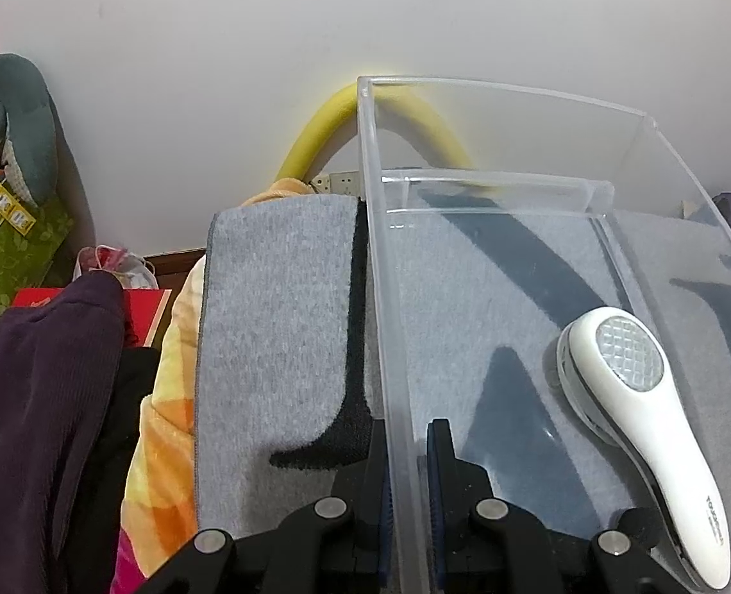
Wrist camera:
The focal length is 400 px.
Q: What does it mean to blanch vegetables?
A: Boil briefly, then cool in ice water
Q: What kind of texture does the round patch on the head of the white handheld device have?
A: It has a grid of small raised squares.
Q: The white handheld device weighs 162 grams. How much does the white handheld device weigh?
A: 162 grams
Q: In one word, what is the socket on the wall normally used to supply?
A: Electricity
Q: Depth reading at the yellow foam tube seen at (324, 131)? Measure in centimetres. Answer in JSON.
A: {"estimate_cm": 89.5}
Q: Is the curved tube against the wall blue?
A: No, the curved tube against the wall is yellow.
